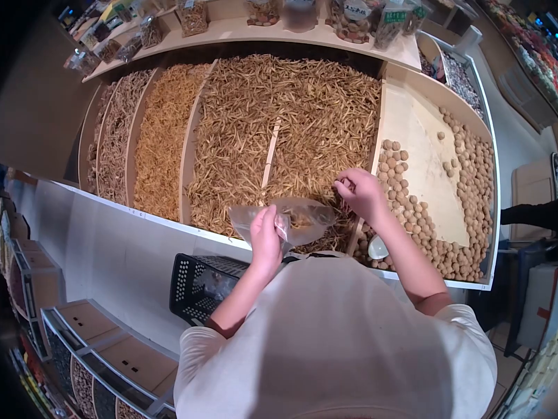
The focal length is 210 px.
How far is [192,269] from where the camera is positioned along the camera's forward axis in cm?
123.9

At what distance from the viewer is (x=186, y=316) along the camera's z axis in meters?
1.035

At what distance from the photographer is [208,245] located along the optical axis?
1551 mm

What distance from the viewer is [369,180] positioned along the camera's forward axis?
40.3 cm

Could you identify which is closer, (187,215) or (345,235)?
(345,235)

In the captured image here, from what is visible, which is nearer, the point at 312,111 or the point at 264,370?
the point at 264,370

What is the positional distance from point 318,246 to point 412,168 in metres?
0.433

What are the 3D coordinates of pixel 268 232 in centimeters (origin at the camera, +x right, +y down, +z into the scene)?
(-2.1, 4.3, 40.7)

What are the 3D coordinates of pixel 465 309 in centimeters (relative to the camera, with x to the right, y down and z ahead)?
(32.9, 17.8, 23.9)

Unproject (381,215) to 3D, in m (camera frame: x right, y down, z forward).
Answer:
(0.206, 0.010, 0.397)

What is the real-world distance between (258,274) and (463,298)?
1.894m

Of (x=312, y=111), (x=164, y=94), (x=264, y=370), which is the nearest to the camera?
(x=264, y=370)

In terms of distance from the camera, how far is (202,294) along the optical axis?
1.314m

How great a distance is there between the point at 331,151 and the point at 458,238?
0.641 meters

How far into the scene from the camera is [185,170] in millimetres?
673

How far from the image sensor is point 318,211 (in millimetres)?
555

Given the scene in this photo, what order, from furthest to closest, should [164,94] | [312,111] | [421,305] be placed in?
[164,94] > [312,111] > [421,305]

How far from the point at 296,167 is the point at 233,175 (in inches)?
7.58

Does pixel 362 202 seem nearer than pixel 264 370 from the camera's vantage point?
No

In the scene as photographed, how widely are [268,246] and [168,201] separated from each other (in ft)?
1.813

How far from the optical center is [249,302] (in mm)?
399

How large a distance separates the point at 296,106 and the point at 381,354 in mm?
608

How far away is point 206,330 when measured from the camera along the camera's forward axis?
1.160 ft
